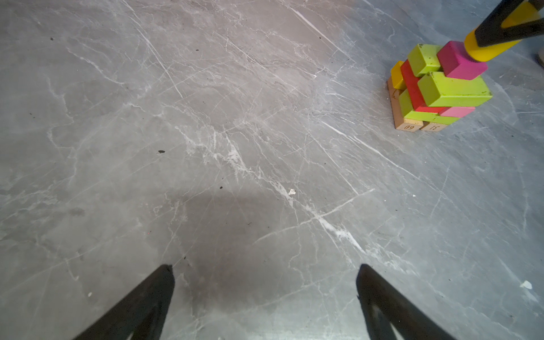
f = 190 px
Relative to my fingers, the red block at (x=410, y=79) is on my right.
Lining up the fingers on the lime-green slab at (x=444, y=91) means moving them 17.7 cm right and 6.6 cm up.
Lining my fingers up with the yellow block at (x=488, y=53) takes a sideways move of 19.8 cm right.
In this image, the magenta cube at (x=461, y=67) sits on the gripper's right.
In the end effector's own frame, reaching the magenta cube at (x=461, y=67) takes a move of 19.1 cm right, 8.5 cm up and 13.8 cm forward.
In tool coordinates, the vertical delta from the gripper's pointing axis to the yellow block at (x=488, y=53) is 9.5 cm up.
